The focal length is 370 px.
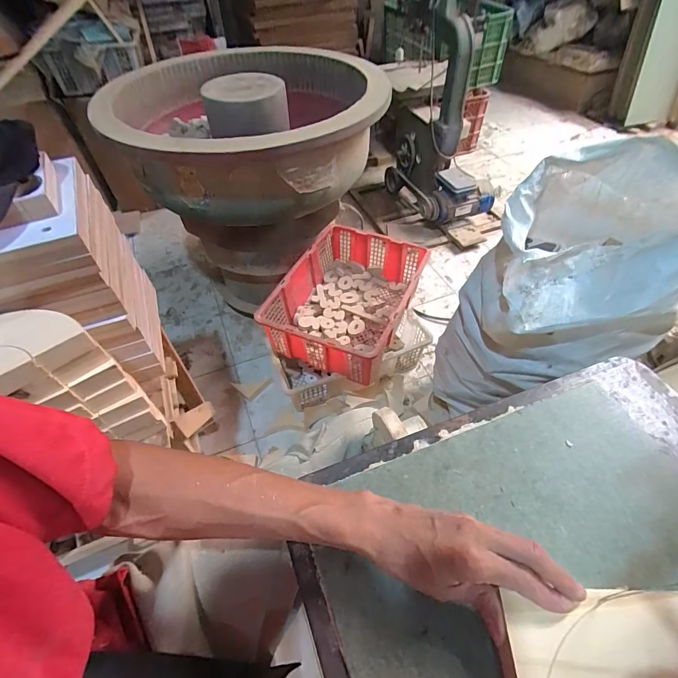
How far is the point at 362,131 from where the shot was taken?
0.882 meters

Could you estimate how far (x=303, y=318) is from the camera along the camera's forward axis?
1.176 meters

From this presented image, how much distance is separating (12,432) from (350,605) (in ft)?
0.893

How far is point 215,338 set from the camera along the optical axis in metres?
1.404

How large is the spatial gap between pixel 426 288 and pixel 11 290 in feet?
4.251

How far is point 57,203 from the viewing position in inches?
19.57

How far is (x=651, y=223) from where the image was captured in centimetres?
73.0

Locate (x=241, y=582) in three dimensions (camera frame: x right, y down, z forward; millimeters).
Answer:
(-104, 261, 401)

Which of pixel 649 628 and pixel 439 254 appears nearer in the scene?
pixel 649 628

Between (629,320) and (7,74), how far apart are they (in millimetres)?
2391

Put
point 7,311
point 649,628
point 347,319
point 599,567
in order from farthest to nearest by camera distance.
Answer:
1. point 347,319
2. point 7,311
3. point 599,567
4. point 649,628

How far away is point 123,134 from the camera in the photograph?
874mm

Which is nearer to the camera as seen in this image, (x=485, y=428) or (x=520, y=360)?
(x=485, y=428)

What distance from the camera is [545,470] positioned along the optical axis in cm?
37.4

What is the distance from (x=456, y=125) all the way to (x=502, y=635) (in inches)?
64.22

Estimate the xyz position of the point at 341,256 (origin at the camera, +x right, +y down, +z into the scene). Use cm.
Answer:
(0.9, -29.1, 132.2)

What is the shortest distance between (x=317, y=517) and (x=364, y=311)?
0.950 metres

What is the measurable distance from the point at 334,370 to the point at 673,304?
728mm

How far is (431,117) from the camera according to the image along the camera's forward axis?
1523 millimetres

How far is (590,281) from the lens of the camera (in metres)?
0.686

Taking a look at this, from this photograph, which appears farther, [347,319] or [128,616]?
[347,319]

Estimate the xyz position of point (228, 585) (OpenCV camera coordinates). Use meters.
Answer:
(-0.117, 0.260, 0.396)

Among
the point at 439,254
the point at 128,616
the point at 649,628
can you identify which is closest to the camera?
the point at 649,628
